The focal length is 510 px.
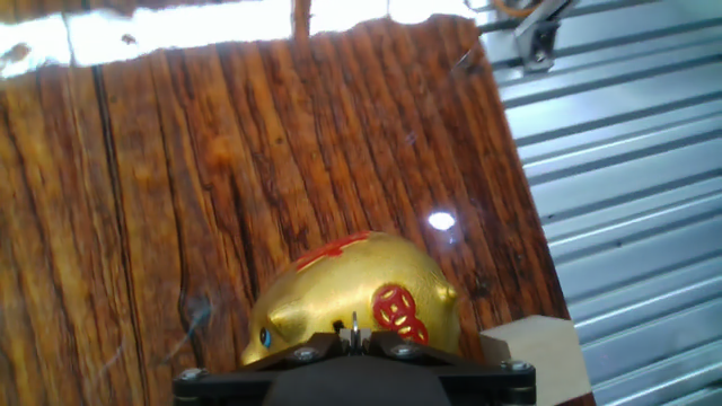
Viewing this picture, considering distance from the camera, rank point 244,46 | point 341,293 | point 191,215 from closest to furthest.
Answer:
point 341,293, point 191,215, point 244,46

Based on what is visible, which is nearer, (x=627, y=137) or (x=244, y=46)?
(x=244, y=46)

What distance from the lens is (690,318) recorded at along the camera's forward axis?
1.664ft

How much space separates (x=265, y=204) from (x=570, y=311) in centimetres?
30.2

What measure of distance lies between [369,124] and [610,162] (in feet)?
0.817

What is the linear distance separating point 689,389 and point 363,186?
37.5cm

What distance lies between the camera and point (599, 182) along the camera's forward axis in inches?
20.05

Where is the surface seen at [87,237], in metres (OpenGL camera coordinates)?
(-0.224, -0.032, -0.414)

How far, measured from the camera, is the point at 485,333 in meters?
0.455

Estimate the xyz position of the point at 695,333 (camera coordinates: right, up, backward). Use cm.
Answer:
(32.8, -13.4, -50.6)

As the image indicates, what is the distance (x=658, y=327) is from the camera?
0.499 metres

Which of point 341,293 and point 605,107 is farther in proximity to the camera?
point 605,107

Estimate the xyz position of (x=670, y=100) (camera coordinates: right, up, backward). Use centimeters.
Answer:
(32.2, 10.2, -53.8)

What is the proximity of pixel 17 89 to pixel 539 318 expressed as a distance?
0.485 meters

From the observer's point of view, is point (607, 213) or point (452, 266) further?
point (607, 213)

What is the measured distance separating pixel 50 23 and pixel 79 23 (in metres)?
0.023

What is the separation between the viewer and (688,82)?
54.6 centimetres

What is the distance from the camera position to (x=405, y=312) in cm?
33.0

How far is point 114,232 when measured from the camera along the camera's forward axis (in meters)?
0.418

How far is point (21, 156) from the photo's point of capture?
1.355 ft

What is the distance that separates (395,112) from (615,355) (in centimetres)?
31.2

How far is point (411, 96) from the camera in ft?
1.585

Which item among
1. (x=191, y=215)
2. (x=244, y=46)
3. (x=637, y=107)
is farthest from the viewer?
(x=637, y=107)
